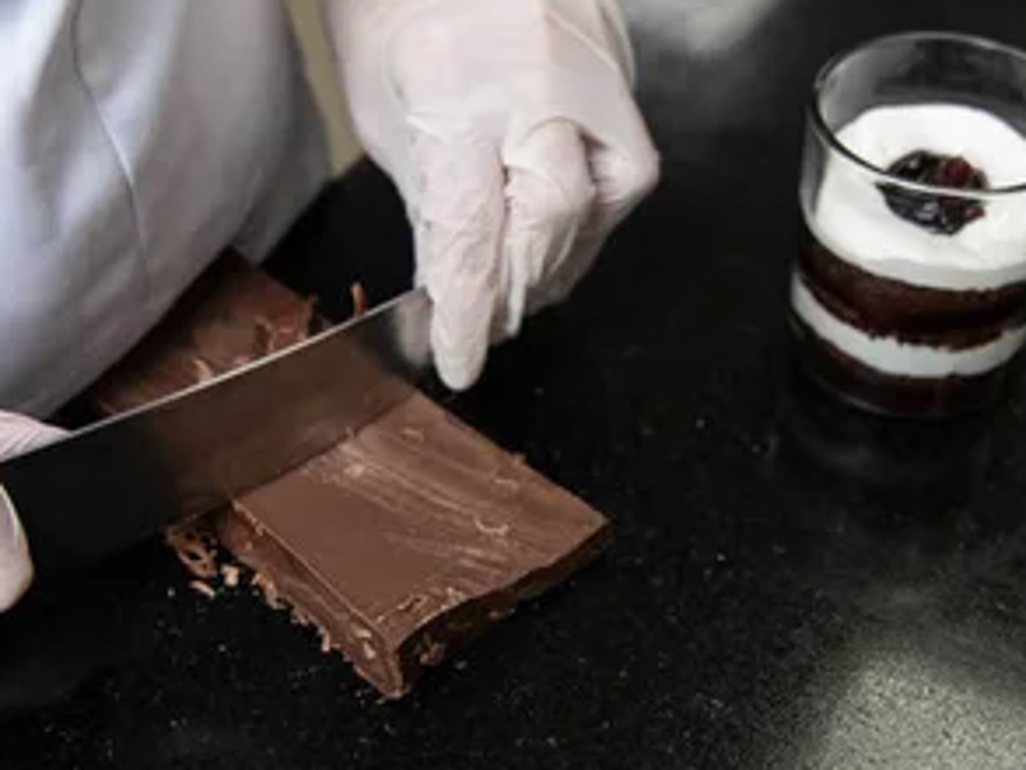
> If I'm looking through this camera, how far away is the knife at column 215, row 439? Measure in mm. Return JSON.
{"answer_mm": 563}
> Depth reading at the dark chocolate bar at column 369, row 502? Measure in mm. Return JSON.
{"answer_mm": 578}
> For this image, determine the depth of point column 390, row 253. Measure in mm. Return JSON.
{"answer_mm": 676}
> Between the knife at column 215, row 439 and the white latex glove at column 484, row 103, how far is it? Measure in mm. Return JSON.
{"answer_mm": 128}
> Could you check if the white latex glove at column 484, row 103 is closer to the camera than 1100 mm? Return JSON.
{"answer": true}
